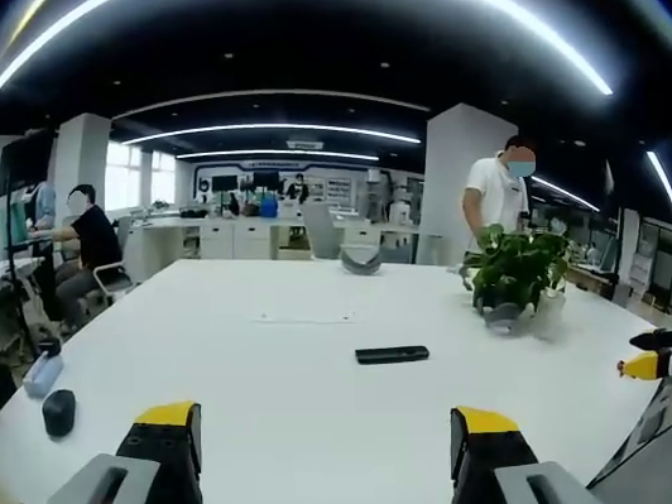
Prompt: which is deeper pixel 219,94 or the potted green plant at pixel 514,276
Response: Pixel 219,94.

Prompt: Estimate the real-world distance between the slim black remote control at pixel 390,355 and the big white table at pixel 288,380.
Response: About 20.4 cm.

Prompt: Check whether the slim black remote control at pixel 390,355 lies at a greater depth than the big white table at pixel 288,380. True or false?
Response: True.

